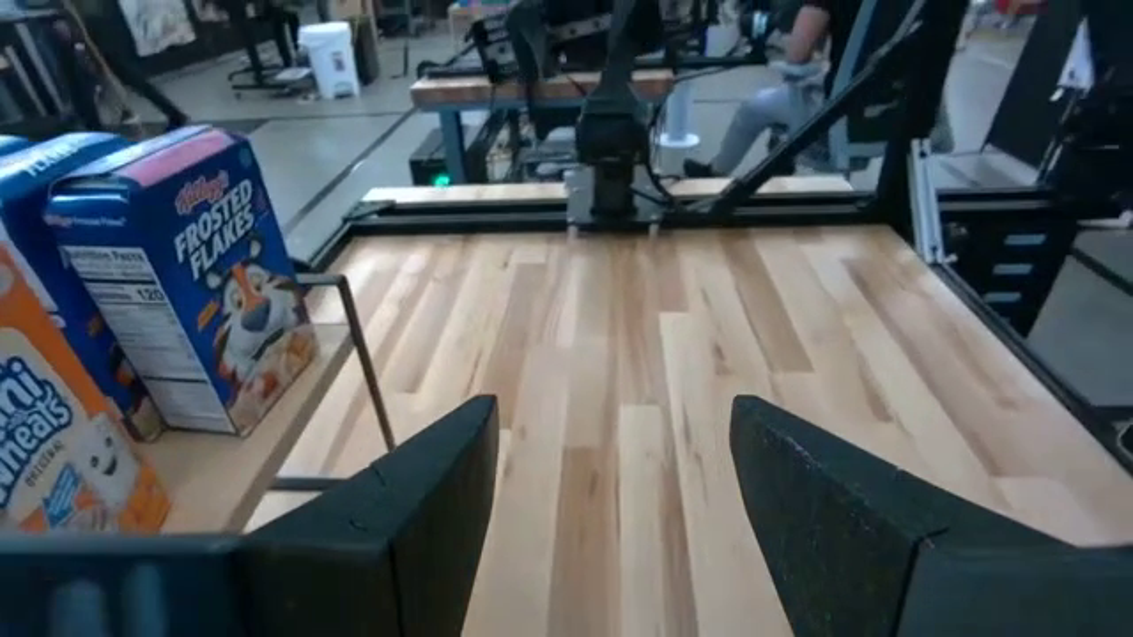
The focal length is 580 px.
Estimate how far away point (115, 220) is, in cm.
20.5
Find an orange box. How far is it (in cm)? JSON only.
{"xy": [80, 485], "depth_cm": 18.9}
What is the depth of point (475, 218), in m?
0.792
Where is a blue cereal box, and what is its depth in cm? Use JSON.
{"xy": [160, 214], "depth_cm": 21.5}
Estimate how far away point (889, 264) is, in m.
0.666
